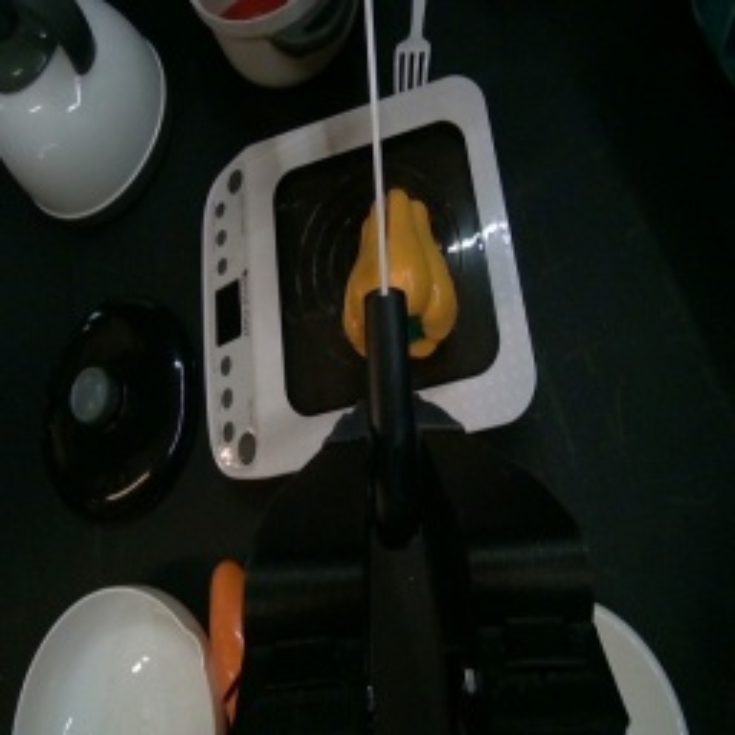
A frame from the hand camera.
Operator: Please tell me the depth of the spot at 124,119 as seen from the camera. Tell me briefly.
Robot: It's about 297 mm away.
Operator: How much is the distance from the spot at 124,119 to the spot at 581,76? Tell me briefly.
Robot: I'd say 292 mm.
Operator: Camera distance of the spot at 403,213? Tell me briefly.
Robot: Depth: 202 mm.
